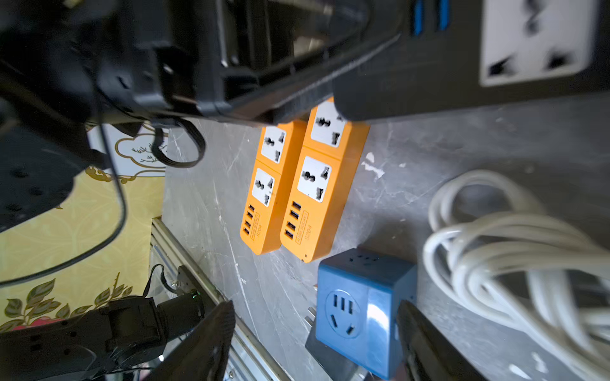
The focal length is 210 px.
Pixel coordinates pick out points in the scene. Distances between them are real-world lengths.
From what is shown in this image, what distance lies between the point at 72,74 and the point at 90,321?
329 mm

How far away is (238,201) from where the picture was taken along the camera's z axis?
0.332 m

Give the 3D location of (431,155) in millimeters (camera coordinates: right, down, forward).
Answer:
(95, -26, 167)

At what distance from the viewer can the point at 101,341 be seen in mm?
277

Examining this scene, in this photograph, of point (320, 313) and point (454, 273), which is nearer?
point (454, 273)

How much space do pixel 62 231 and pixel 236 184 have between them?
17.87 inches

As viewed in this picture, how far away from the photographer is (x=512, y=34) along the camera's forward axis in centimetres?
6.9

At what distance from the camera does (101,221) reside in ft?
1.672

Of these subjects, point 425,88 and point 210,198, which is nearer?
point 425,88

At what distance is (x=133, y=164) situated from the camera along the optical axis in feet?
1.705

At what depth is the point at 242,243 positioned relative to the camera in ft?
1.080

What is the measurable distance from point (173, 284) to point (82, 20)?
20.89 inches

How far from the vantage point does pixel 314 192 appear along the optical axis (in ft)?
0.649

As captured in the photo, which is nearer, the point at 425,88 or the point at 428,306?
the point at 425,88

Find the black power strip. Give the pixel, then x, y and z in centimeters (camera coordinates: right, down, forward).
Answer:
(412, 72), at (3.8, -4.2, 8.0)

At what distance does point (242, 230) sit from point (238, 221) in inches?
2.63

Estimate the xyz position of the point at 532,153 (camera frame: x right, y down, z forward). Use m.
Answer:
(0.138, -0.022, 0.133)

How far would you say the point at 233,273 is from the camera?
1.146ft
